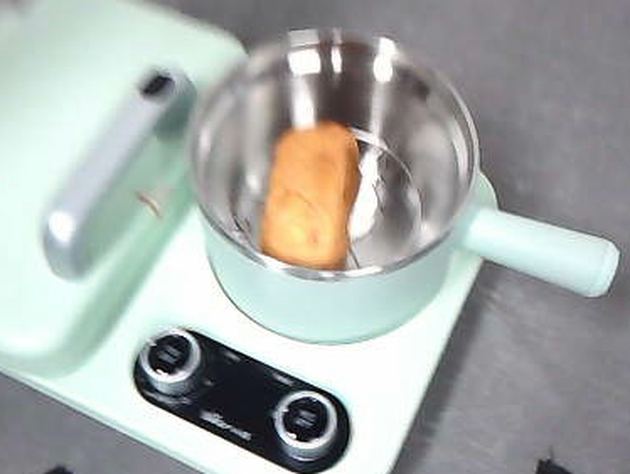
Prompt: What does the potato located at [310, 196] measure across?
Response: About 4.7 cm.

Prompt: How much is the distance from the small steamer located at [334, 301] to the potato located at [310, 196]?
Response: About 5.6 cm.

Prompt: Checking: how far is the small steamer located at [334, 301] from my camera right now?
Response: 39.7 cm or so.

